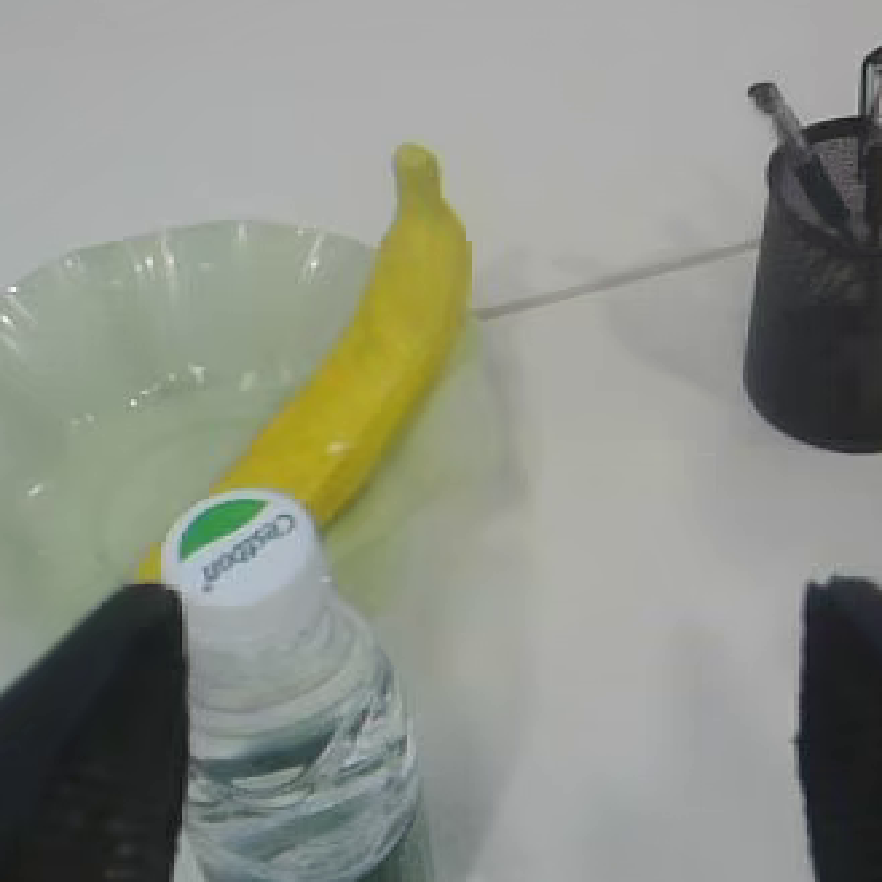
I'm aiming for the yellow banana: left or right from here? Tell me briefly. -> Pretty sure it's left.
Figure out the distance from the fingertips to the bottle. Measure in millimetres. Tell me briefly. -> 203 millimeters, roughly.
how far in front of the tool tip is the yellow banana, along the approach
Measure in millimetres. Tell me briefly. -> Something like 324 millimeters.
